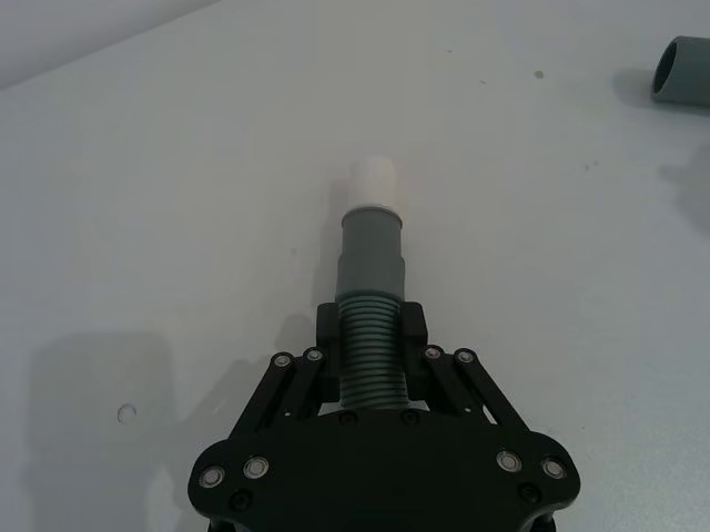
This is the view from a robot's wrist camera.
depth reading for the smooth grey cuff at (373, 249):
16.8 cm
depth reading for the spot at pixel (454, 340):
18.3 cm
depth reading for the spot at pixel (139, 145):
25.3 cm
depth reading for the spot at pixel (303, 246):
21.6 cm
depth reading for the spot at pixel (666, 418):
16.6 cm
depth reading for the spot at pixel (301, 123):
25.2 cm
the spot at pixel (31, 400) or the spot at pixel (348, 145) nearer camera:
the spot at pixel (31, 400)
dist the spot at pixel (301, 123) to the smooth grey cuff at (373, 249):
12.0 cm
